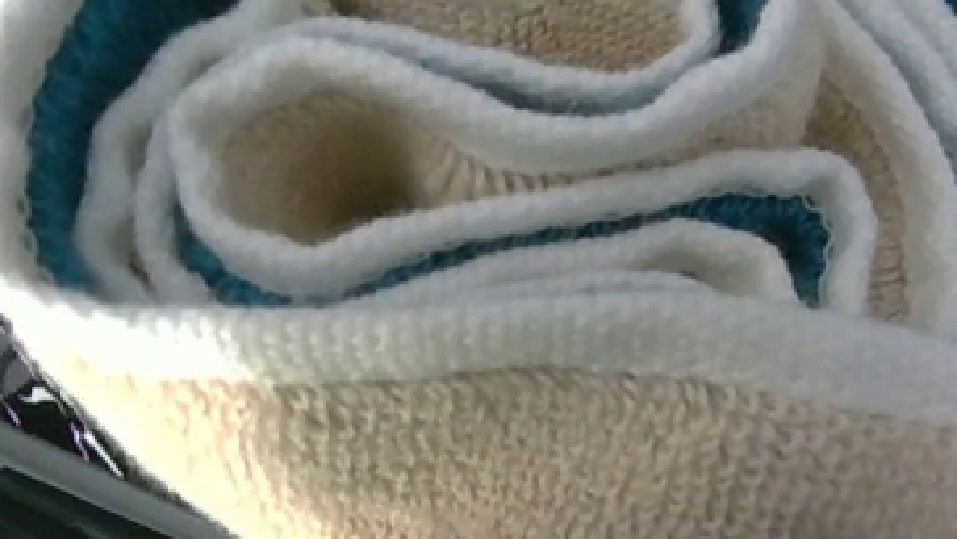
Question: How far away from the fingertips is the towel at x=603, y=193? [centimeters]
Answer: It measures 8.2 cm.

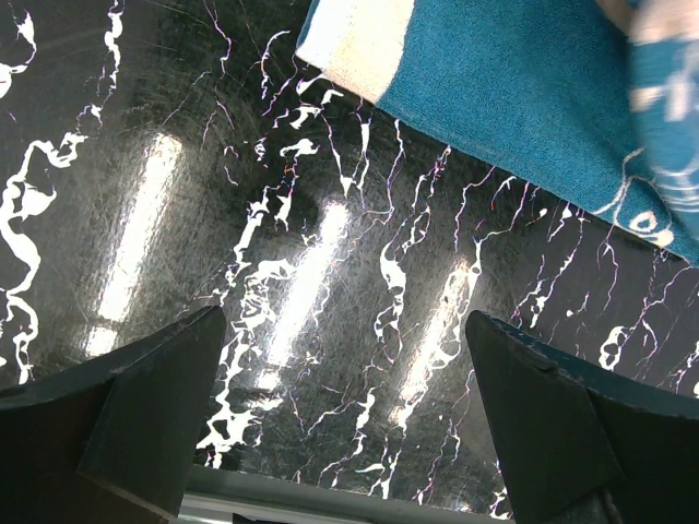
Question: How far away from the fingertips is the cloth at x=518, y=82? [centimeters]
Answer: It measures 20.4 cm.

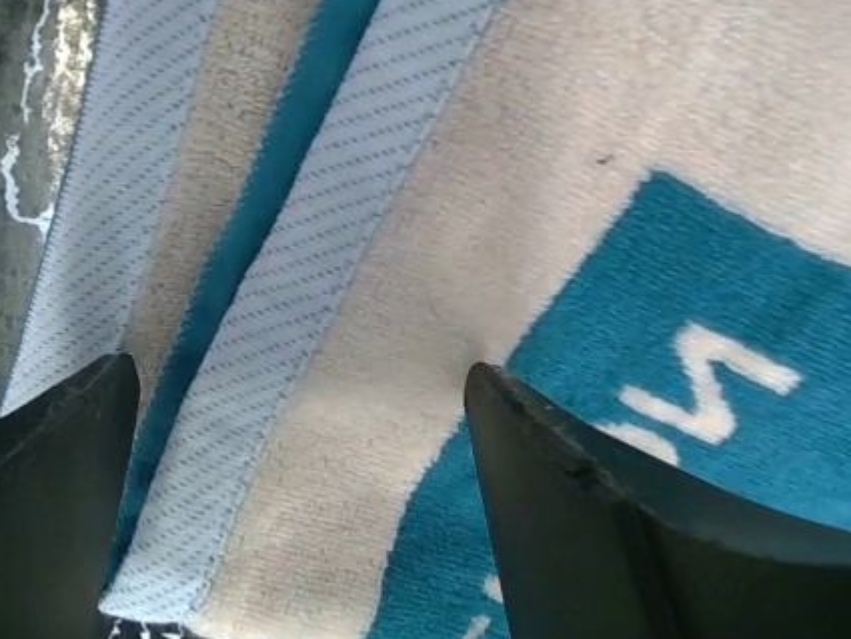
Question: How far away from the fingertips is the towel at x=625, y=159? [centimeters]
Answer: It measures 7.2 cm.

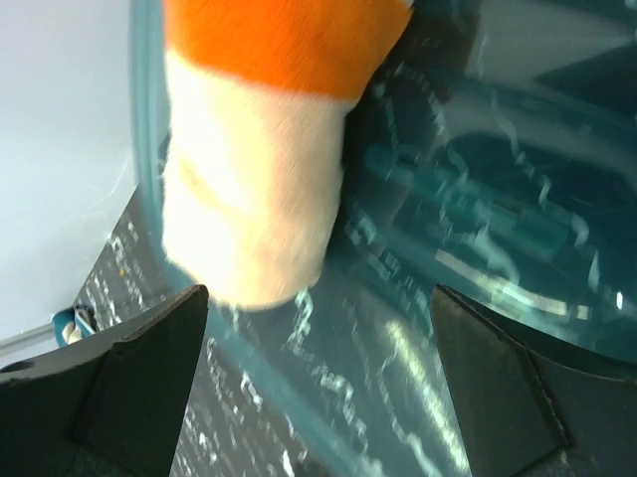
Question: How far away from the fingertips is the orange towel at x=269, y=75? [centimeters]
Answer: It measures 8.9 cm.

